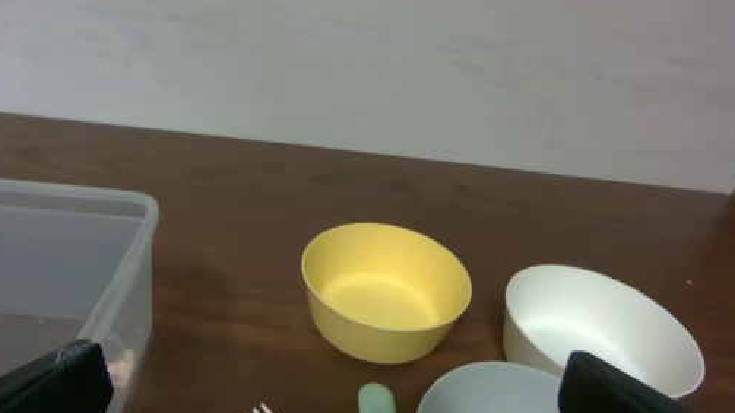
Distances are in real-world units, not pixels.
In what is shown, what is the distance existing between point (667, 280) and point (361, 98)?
370mm

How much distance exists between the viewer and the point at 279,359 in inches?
12.24

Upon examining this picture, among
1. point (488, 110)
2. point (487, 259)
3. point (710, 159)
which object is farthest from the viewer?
point (710, 159)

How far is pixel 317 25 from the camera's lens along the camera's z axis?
52.8cm

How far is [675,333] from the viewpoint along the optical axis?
0.334m

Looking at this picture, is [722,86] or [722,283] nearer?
[722,283]

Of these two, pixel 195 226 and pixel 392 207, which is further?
pixel 392 207

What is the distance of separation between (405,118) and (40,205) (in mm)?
423

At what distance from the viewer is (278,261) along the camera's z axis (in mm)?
399

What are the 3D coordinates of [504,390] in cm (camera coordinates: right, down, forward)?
(7.9, 10.7, 28.0)

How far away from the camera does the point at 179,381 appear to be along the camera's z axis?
0.282 meters

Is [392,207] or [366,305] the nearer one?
[366,305]

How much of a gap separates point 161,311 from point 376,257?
0.170m

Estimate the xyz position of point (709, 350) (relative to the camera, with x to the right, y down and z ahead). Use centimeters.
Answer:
(26.6, 11.3, 39.0)

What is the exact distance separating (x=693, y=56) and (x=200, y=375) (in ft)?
2.082

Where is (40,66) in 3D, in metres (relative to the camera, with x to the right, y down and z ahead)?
(-0.383, -0.164, 0.522)

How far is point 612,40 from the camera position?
0.569 m

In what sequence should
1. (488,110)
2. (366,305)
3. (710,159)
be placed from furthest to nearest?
(710,159) > (488,110) > (366,305)

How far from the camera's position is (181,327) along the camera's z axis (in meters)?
0.319

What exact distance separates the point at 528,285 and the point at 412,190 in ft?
0.702

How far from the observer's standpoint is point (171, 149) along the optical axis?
549mm

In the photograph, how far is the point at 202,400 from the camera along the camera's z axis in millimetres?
274

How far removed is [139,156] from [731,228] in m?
0.693
